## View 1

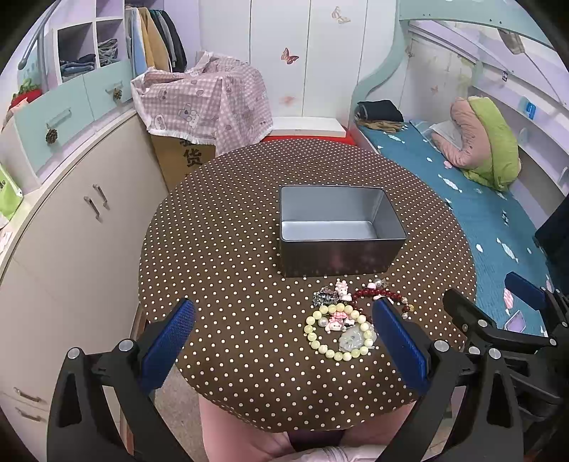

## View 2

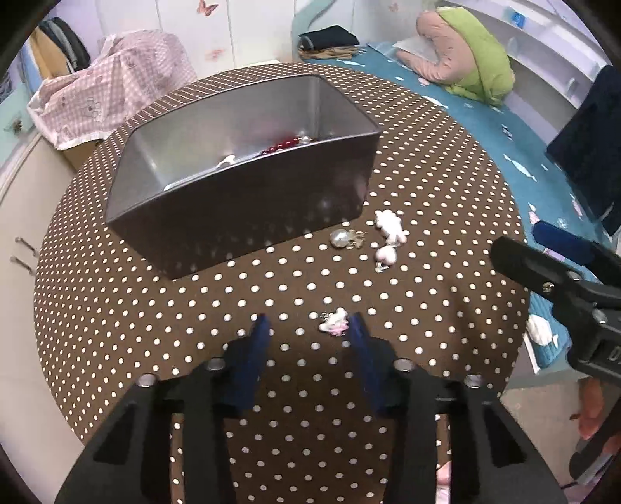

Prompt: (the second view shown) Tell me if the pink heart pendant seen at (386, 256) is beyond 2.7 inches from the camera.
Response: Yes.

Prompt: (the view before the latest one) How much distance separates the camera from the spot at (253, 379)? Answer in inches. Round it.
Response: Roughly 7 inches from the viewpoint.

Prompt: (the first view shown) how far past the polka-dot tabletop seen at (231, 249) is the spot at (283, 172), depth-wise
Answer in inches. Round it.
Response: Close to 5 inches.

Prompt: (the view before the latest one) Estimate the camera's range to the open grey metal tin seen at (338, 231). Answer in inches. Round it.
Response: Approximately 12 inches.

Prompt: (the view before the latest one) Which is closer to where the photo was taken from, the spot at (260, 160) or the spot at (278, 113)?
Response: The spot at (260, 160) is in front.

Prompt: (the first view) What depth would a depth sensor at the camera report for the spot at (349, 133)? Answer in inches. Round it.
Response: I'd say 61 inches.

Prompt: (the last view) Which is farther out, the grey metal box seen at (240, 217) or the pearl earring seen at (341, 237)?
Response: The pearl earring is further away.

